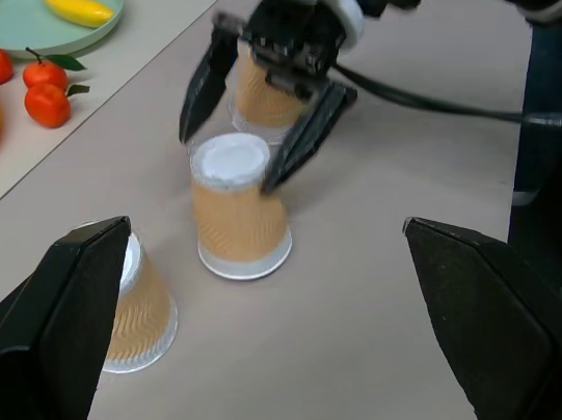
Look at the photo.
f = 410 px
Input: So how far away from us is the cup near 244,234 in this picture?
A) 554 millimetres
B) 270 millimetres
Output: B
Input: How long is the cup near 244,234 in actual size?
A) 51 millimetres
B) 210 millimetres
C) 103 millimetres
Output: C
Input: How wide is the cup near 244,234, for grasping purposes?
A) 26 millimetres
B) 57 millimetres
C) 39 millimetres
D) 84 millimetres
Output: B
